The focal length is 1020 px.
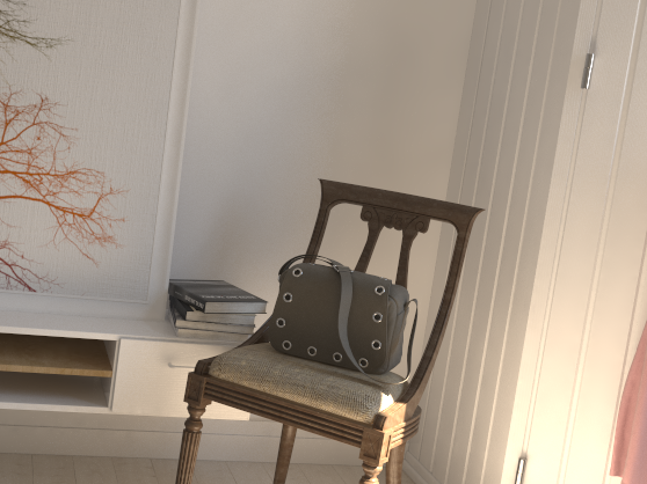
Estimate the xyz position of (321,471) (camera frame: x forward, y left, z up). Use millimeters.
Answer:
(3112, 6, -691)

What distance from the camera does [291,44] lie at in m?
2.93

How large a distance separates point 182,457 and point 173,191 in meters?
0.73

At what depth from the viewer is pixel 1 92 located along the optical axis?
264 centimetres

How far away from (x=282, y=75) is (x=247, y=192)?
1.16 feet

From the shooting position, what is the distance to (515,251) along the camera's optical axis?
2.71 metres

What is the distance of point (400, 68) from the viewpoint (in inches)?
120

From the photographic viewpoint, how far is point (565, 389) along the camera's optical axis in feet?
8.46

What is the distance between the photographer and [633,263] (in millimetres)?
2480

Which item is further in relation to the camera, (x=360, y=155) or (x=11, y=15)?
(x=360, y=155)

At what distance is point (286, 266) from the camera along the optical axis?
99.4 inches

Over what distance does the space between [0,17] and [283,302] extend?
1056 mm

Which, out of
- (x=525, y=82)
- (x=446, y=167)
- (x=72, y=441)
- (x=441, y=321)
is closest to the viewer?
(x=441, y=321)

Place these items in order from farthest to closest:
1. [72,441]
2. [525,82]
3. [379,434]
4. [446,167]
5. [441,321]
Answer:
1. [446,167]
2. [72,441]
3. [525,82]
4. [441,321]
5. [379,434]

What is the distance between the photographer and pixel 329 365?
2446mm

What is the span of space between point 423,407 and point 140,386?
0.95m

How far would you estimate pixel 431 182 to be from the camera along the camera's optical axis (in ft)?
10.3

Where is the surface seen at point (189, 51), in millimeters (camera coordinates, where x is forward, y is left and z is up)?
(2774, 366, 522)

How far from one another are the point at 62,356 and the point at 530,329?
47.7 inches

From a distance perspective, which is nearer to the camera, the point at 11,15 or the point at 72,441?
the point at 11,15

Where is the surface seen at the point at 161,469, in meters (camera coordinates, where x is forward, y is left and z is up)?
(2.94, 0.46, -0.65)

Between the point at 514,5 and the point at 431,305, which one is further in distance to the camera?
the point at 431,305

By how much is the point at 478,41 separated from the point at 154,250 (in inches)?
44.9
